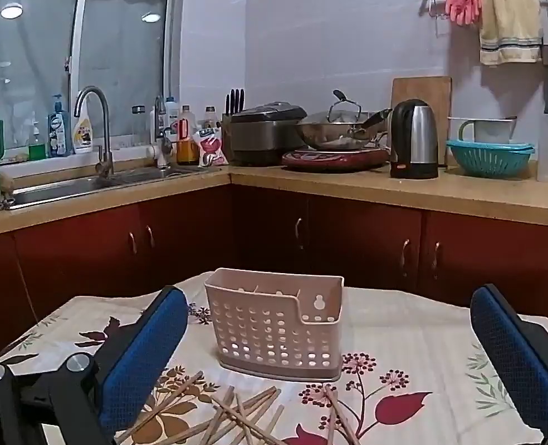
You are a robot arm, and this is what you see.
Find the distance between point (x=248, y=411) and the camera. In cm, please.
Answer: about 40.5 centimeters
hey which is further back, point (x=445, y=301) or point (x=330, y=182)
Answer: point (x=330, y=182)
Compare the depth of point (x=104, y=304) and point (x=323, y=387); which is closer to the camera?
Answer: point (x=323, y=387)
What's the range from the camera to point (x=164, y=418), in cm?
Answer: about 39.1 centimeters
What's the length of the vector from point (x=323, y=387) to point (x=445, y=301), in cm?
Answer: about 48.4 centimeters
Estimate the camera's range to point (x=313, y=423). In cm, please.
Answer: about 38.0 centimeters
